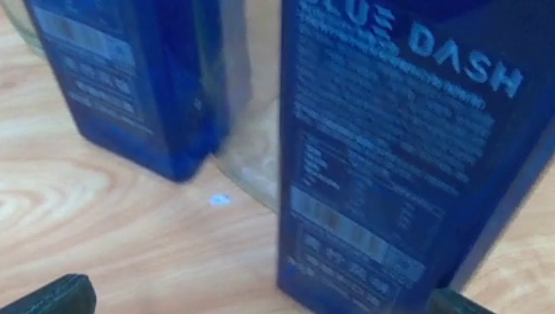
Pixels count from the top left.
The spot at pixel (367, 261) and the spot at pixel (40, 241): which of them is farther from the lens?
the spot at pixel (40, 241)
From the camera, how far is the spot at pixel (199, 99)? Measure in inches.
8.7 inches
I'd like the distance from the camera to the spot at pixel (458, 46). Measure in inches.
3.7 inches
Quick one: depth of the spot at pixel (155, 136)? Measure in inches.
8.9 inches
